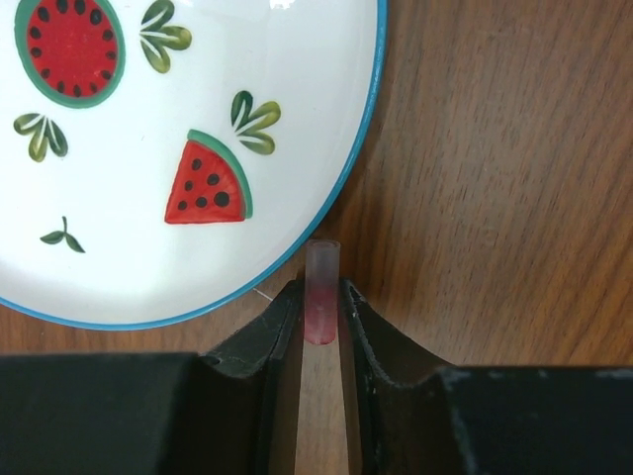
Operator: Camera distance of pixel (62, 359)? I need it in millimeters. Roughly is fine.
Robot: Roughly 35 mm.
Operator: How far does pixel (264, 114) lie from the point of view of this shot? I need it in millimeters. Roughly is fine.
Robot: Roughly 129 mm.
Operator: What's the distance from my viewpoint to pixel (121, 342)? I need it in millimeters. Roughly is fine.
Robot: Roughly 173 mm.
